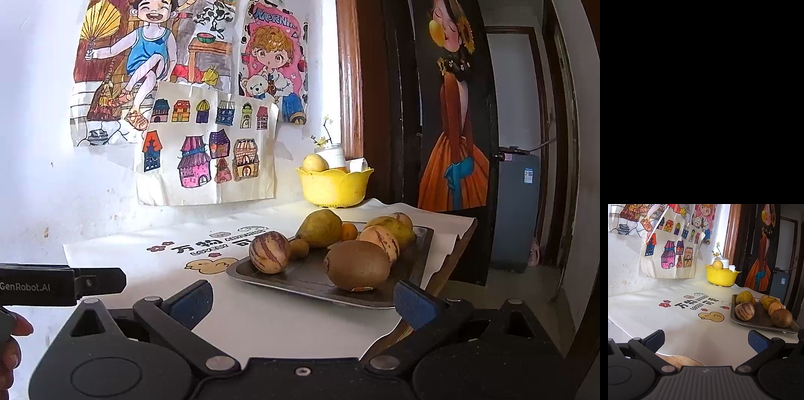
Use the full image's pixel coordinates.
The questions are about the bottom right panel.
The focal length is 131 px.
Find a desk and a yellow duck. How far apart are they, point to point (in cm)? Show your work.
Desk: pixel (649, 314), depth ≈ 26.1 cm
Yellow duck: pixel (711, 316), depth ≈ 31.5 cm
Offset across the image ≈ 13.6 cm
Depth offset = 31.5 − 26.1 = 5.4 cm
Straight-line distance = √(offset across the image² + depth offset²) = √(13.6² + 5.4²) = 14.6 cm
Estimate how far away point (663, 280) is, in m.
0.494
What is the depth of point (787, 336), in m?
0.259
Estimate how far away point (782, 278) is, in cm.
185.5
